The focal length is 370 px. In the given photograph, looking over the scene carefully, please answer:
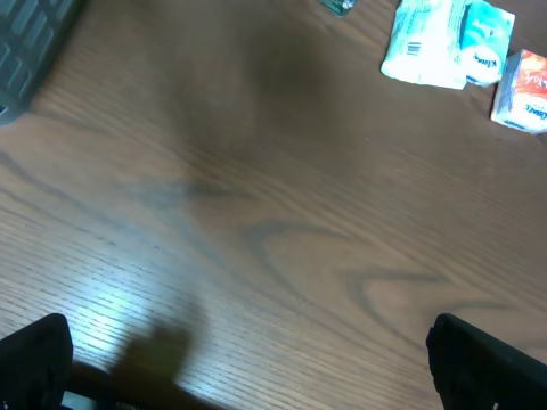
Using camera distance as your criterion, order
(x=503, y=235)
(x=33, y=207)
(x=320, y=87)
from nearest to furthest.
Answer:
(x=33, y=207) → (x=320, y=87) → (x=503, y=235)

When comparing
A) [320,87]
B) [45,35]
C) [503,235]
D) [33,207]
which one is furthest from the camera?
[503,235]

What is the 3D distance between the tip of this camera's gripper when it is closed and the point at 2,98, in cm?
25.2

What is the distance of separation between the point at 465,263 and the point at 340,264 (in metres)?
0.14

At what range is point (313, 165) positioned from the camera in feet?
1.19

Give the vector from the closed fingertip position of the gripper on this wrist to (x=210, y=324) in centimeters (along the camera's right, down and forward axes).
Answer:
(-5.0, 7.3, 23.5)

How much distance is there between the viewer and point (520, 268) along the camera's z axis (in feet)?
1.35

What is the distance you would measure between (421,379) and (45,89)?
1.463 ft

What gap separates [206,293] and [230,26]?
25.0 centimetres

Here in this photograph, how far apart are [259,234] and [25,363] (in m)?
0.27

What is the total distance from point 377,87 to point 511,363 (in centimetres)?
35.1

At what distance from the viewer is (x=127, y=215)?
31.7 cm

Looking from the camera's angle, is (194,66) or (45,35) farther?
(194,66)

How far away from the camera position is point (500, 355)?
0.239 ft

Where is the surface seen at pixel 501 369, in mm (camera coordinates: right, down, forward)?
(43, 31, 72)

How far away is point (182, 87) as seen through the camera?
0.33 meters

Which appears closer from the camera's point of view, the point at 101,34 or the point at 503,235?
the point at 101,34

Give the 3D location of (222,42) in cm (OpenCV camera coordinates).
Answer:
(-4.8, -15.3, 34.6)

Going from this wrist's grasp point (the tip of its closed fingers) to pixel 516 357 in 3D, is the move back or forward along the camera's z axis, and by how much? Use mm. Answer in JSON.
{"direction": "back", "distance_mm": 22}

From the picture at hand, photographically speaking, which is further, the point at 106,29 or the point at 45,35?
the point at 106,29

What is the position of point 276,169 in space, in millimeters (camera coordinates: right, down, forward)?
(2, -34, 352)

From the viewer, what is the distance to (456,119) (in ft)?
1.32

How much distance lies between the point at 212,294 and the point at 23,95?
8.75 inches

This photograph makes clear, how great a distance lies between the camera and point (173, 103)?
33.1cm

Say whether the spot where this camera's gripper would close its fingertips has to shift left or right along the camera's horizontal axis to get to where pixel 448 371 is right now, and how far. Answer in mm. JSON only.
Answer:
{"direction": "right", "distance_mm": 49}

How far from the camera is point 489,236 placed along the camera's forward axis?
1.328 feet

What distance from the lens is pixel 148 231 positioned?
32.0 cm
